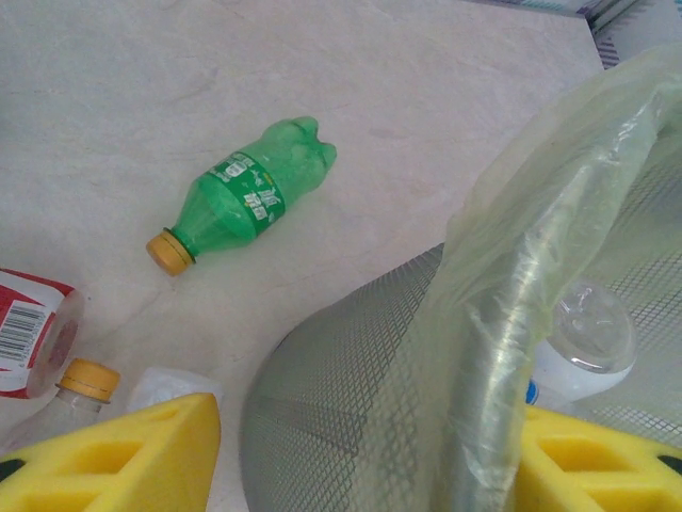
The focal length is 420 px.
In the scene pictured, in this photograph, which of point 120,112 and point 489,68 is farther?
point 489,68

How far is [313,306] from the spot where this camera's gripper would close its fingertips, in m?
0.261

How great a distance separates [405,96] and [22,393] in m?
0.414

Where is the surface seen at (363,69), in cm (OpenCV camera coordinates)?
(3.0, -19.7, 43.7)

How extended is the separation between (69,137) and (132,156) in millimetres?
45

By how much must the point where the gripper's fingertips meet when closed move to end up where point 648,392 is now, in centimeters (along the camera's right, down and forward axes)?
(16.2, 3.5, 12.3)

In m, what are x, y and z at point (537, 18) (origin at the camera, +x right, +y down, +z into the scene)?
(0.283, -0.334, 0.579)

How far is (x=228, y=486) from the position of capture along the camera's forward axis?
29.6 cm

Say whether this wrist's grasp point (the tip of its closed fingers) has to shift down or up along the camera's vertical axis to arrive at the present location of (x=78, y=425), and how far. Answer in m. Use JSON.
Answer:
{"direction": "down", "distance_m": 0.066}

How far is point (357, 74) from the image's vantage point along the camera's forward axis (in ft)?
1.418

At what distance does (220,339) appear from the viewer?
1.044 ft

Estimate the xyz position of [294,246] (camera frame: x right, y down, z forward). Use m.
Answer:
(-0.034, -0.009, 0.359)

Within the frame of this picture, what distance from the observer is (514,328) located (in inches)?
2.38

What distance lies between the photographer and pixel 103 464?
0.071 meters

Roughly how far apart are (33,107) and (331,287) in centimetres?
26.7

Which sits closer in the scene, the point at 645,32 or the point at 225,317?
the point at 225,317

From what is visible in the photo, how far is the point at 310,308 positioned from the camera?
0.351m

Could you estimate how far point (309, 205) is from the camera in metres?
0.374

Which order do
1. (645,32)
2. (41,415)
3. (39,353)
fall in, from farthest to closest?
(645,32) > (41,415) > (39,353)

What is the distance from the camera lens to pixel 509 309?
0.062m

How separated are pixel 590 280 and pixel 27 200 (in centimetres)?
36.0

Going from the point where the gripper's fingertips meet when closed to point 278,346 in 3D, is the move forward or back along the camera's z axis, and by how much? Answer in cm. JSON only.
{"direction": "forward", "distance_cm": 22.3}

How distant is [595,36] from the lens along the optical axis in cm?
66.6

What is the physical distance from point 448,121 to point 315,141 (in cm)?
20.1

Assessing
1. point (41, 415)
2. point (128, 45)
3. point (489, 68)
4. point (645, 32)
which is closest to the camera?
point (41, 415)

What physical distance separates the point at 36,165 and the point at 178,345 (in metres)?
0.165

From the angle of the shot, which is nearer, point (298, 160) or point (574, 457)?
point (574, 457)
